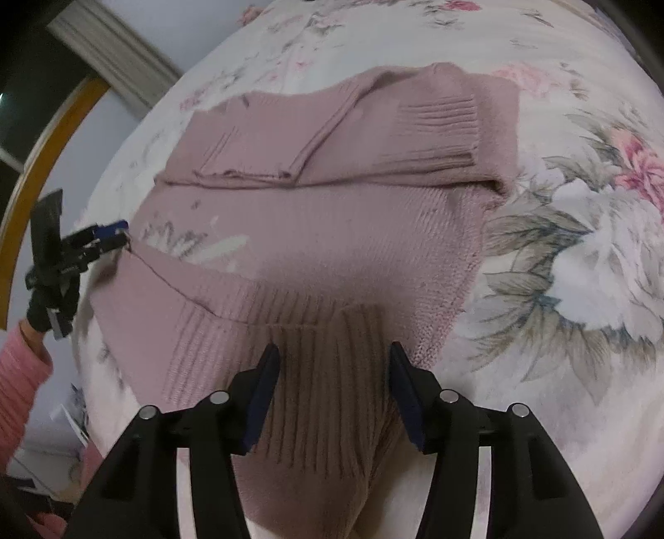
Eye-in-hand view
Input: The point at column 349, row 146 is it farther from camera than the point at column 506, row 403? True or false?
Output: True
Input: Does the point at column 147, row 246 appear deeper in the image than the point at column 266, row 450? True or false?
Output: True
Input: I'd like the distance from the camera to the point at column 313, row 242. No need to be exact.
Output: Roughly 17 cm
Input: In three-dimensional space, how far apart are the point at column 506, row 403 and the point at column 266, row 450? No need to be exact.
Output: Roughly 13 cm
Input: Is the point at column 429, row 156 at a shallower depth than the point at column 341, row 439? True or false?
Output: False
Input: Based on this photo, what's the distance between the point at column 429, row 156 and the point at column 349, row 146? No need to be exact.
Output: Roughly 8 cm
